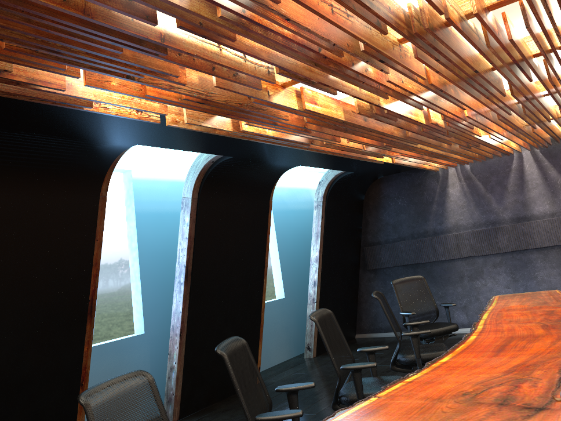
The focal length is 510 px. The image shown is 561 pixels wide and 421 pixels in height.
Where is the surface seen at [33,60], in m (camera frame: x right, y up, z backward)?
(-1.31, 0.79, -2.63)

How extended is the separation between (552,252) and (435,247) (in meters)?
1.96

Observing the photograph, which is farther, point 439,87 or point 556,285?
point 556,285

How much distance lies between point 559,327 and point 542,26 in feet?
8.55

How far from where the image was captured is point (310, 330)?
30.8 ft

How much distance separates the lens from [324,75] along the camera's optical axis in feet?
12.1

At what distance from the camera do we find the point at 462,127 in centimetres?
590

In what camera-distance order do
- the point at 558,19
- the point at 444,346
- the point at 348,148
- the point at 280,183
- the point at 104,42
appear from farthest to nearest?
the point at 280,183 → the point at 348,148 → the point at 444,346 → the point at 558,19 → the point at 104,42

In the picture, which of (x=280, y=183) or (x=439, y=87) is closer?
(x=439, y=87)

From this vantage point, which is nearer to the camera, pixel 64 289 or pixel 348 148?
pixel 64 289

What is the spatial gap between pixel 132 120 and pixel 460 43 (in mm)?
2699

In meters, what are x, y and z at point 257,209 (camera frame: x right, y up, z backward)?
(-0.35, 0.02, -7.61)

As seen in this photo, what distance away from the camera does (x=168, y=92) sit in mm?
3509

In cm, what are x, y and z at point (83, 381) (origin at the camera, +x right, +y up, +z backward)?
(-202, -173, -552)

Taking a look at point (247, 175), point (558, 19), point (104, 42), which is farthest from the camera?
point (247, 175)

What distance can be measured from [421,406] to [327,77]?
2225 millimetres

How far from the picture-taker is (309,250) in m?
10.8

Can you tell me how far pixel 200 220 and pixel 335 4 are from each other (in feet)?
14.3

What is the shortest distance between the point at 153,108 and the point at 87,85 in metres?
0.73

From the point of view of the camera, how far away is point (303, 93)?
4.23m

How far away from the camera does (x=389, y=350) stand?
29.3ft

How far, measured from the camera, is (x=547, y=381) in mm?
3046

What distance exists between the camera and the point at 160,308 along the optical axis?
7.37 meters
